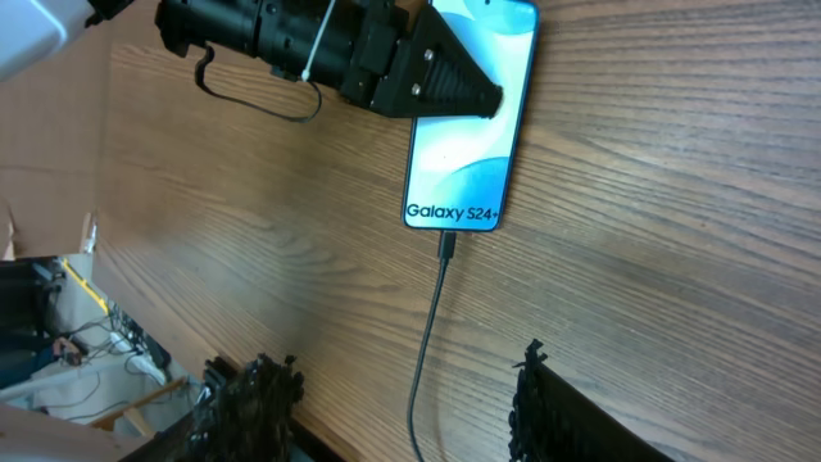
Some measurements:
1. Determine the left-right offset of the phone seen at (463, 146) from the fingertips. In millimeters, please. Format: JSON Positive means right.
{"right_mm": 40}
2. From the tips of the fingers, how far forward along the approach axis is the phone seen at (463, 146), in millimeters? Format: JSON
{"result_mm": 229}
